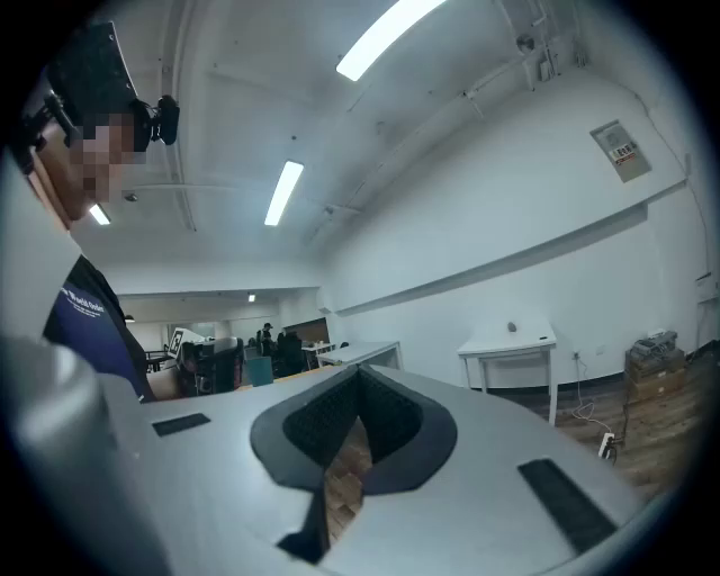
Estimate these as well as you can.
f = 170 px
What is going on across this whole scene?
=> The camera looks out over a grey gripper with dark pads into a bright room with white walls and long ceiling lights. A person with gear on their head is close by on the left, and someone in dark clothing is farther back. White tables stand around the room, and some things are piled on the floor at the right.
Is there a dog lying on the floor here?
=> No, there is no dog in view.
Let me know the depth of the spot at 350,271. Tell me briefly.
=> Estimated at 11.8 feet.
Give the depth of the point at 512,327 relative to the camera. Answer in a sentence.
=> It's roughly 4.6 feet from the lens.
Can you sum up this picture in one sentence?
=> A fisheye view past a grey gripper shows a white-walled room with white tables, a wooden-look floor and a person wearing head-mounted gear on the left.
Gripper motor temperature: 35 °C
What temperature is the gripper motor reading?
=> The gripper motor is reading 35 °C.
